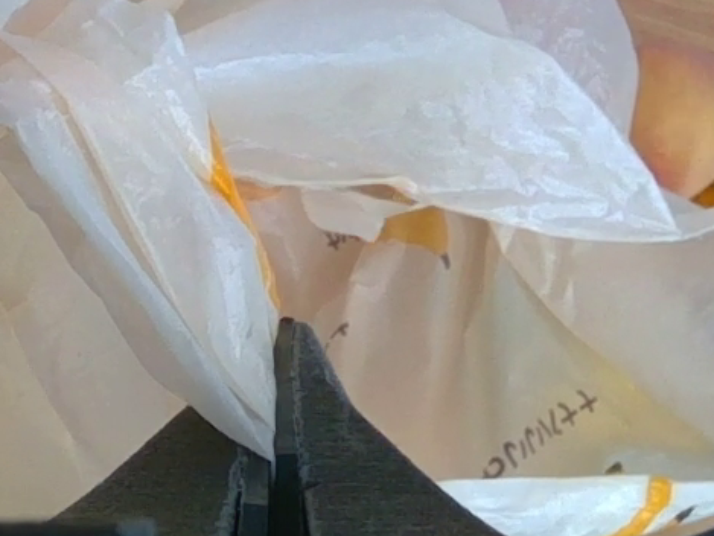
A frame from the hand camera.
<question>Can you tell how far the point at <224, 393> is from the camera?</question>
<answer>11.0 centimeters</answer>
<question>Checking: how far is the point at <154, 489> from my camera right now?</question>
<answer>8.6 centimeters</answer>
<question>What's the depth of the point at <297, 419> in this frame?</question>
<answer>10.7 centimeters</answer>
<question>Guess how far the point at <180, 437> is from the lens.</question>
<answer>10.1 centimeters</answer>
